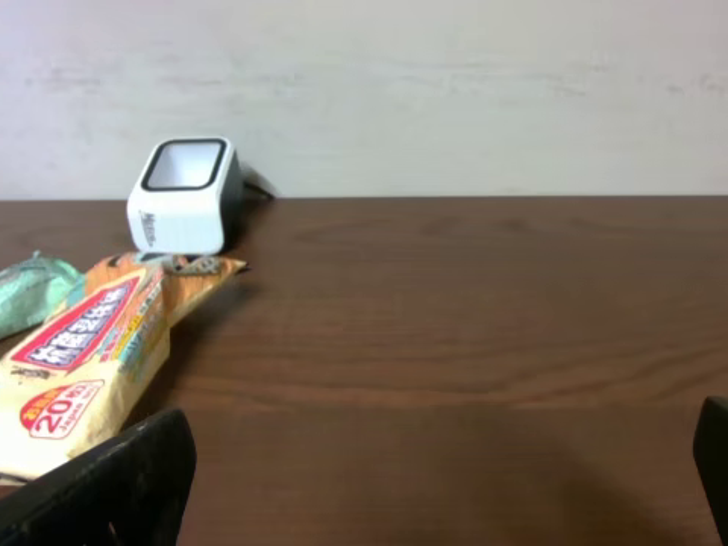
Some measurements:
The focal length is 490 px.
To line up the gripper with the green packet @ (6, 302), which way, right or left, should the green packet @ (6, 302) be moved in the camera's view?
(1) right (2) left
Answer: 1
If the arm must stay on the far side of the white barcode scanner @ (185, 196) from the green packet @ (6, 302), which side of the white barcode scanner @ (185, 196) should it be on, left or right?
(1) left (2) right
Answer: 2
